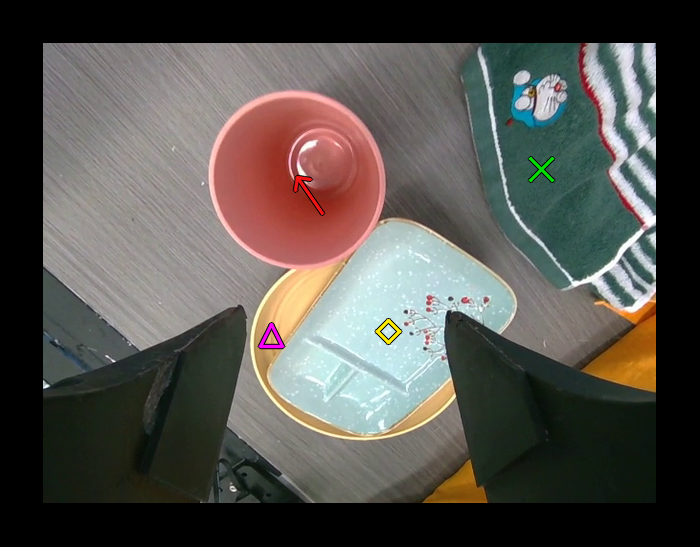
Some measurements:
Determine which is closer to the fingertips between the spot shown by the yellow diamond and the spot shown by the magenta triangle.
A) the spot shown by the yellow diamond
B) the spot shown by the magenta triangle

A

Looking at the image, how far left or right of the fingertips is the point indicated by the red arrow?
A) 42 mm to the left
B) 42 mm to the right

A

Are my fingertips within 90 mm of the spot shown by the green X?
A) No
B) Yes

A

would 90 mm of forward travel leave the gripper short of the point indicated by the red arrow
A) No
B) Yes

B

